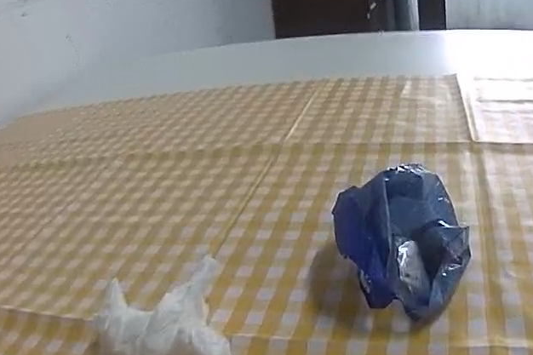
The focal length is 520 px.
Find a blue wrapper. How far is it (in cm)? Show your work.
Position in the image: (398, 230)
Edges: (370, 179), (442, 309)
Size in the image = √((442 - 370)² + (309 - 179)²) = 149 px
True size ≈ 8.4 cm
Depth = focal length · true size / size in the image = 520 · 8.4 / 149 = 29.3 cm
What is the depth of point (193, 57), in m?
1.013
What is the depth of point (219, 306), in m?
0.324
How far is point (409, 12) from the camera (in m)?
3.168
